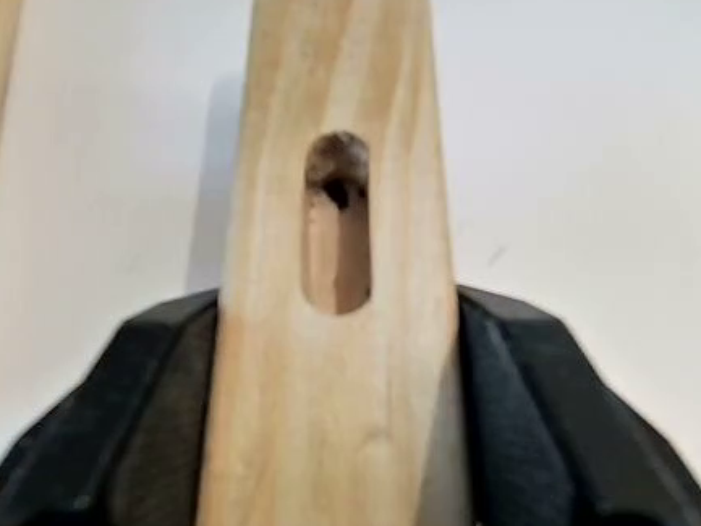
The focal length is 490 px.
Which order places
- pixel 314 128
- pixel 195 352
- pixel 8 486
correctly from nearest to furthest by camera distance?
pixel 8 486 < pixel 195 352 < pixel 314 128

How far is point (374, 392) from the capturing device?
7.6 centimetres

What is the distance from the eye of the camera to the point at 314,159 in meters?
0.10

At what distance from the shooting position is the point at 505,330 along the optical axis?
0.07m

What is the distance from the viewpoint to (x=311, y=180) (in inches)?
3.89

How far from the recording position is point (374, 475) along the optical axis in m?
0.07

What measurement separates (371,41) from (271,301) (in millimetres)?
63

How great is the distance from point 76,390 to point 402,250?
2.16 inches

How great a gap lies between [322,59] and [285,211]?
37 millimetres

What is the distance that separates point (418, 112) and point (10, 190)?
122mm

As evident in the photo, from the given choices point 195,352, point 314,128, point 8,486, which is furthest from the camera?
point 314,128

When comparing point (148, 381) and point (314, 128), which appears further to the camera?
point (314, 128)

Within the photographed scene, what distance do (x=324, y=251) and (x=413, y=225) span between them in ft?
0.06

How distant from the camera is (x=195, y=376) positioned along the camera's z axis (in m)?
0.07

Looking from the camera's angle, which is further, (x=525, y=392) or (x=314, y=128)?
(x=314, y=128)

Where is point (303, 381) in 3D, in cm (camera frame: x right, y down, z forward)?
(-0.7, 1.9, 7.7)

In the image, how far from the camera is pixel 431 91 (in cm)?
10.4

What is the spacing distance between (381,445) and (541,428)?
0.03 metres

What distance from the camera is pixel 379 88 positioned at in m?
0.10

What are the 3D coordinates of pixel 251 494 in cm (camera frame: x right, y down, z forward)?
(-1.4, 3.4, 7.0)

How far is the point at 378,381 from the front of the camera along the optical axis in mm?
77

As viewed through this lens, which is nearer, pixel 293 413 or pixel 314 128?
pixel 293 413

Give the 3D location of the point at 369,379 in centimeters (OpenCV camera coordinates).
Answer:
(0.3, 1.8, 7.7)
